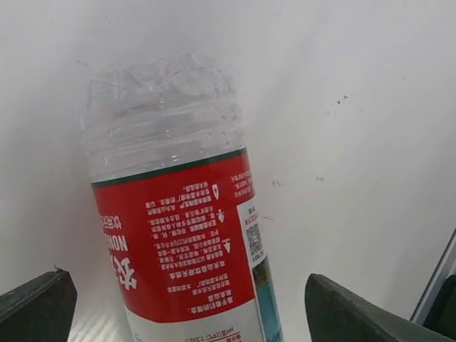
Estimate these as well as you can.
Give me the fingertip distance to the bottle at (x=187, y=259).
~0.8 cm
